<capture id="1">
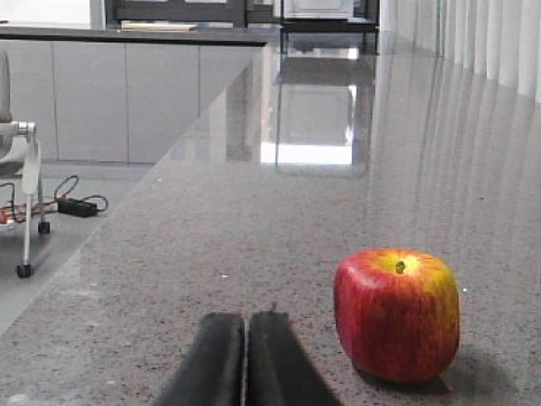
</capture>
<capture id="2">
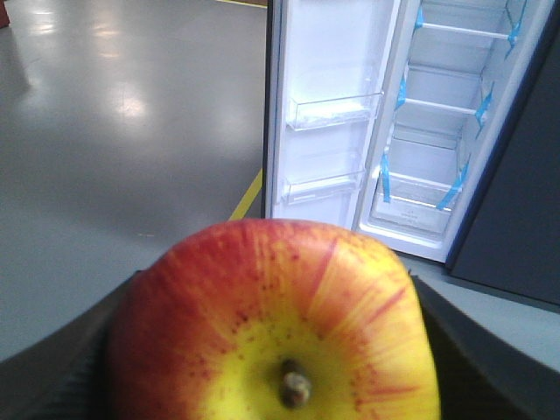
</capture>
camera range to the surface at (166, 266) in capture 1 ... 567mm
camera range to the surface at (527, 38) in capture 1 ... 1607mm
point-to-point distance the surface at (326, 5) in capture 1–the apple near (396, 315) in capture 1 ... 2502mm
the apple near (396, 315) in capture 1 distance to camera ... 379mm
